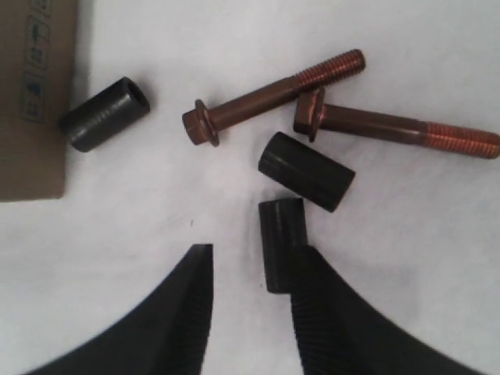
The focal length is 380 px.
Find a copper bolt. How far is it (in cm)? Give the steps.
Pixel: (204, 123)
Endpoints: (187, 133), (336, 56)
Size in the image = √((336 - 187)² + (133 - 56)²) = 168 px
Real size ≈ 6.7 cm
Distance = focal length · real size / size in the image = 380 · 6.7 / 168 = 15.2 cm
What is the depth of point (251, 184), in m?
0.163
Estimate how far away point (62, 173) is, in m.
0.176
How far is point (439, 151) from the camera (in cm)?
15.1
